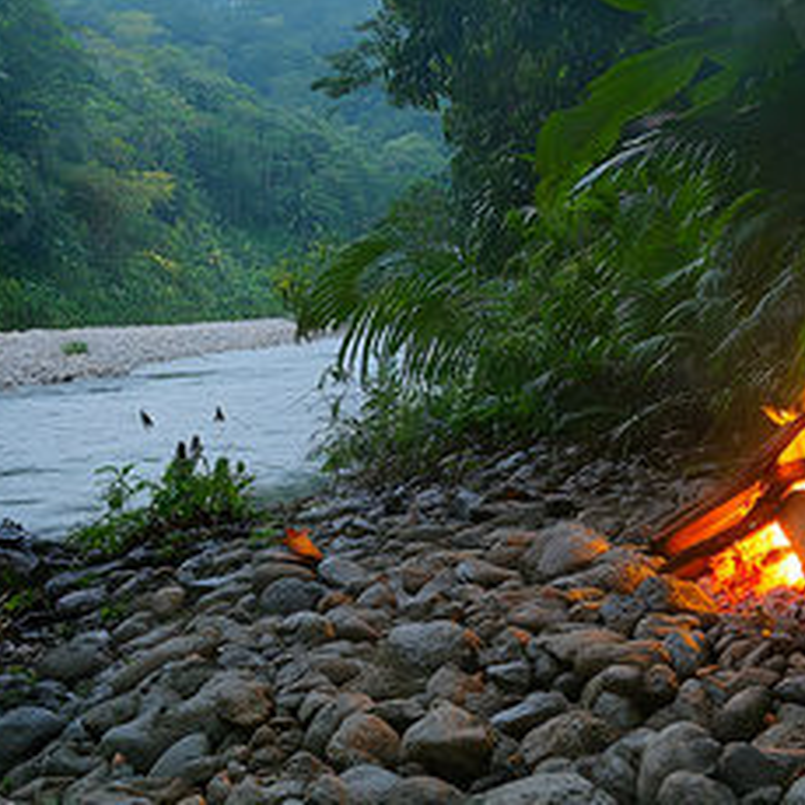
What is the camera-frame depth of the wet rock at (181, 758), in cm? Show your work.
Opposite edges: (151, 765), (216, 765)
Real size across the view ≈ 10.5 cm
Size in pixels = 216 - 151 = 65 px
Focal length ≈ 960 px
Distance from the camera = focal length * real size / size in pixels = 960 * 10.5 / 65 = 155.1 cm
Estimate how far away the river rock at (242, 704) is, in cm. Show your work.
Opposite edges: (202, 695), (273, 695)
Real size across the view ≈ 12.4 cm
Size in pixels = 273 - 202 = 71 px
Distance from the camera = focal length * real size / size in pixels = 960 * 12.4 / 71 = 167.7 cm
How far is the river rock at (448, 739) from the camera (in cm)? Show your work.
Opposite edges: (405, 731), (490, 768)
Real size across the view ≈ 13.9 cm
Size in pixels = sqrt((490 - 405)^2 + (768 - 731)^2) = 93 px
Distance from the camera = focal length * real size / size in pixels = 960 * 13.9 / 93 = 143.5 cm
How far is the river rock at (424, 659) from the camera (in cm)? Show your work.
Opposite edges: (379, 668), (472, 633)
Real size across the view ≈ 18.7 cm
Size in pixels = sqrt((472 - 379)^2 + (668 - 633)^2) = 99 px
Distance from the camera = focal length * real size / size in pixels = 960 * 18.7 / 99 = 181.3 cm
